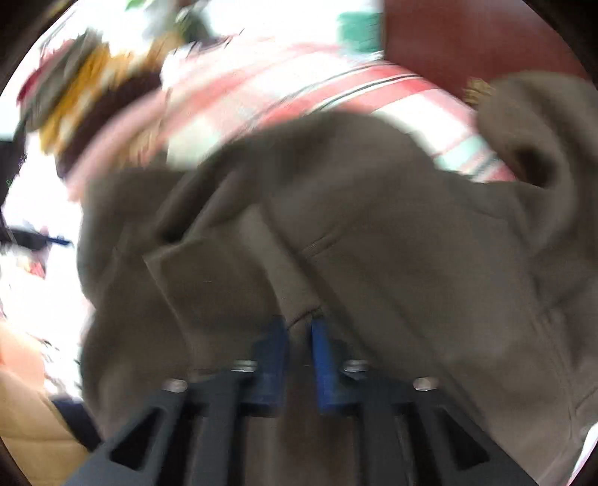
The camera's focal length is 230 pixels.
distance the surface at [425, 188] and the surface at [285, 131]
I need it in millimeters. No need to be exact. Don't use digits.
one hundred twenty-one millimetres
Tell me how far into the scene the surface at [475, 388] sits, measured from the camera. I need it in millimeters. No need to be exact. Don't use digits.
eighty-eight millimetres
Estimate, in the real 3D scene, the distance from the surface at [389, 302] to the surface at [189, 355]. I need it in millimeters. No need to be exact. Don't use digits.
one hundred twenty-seven millimetres
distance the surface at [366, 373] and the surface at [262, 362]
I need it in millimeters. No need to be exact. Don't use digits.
thirty-nine millimetres
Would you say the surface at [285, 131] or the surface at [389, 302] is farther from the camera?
the surface at [285, 131]
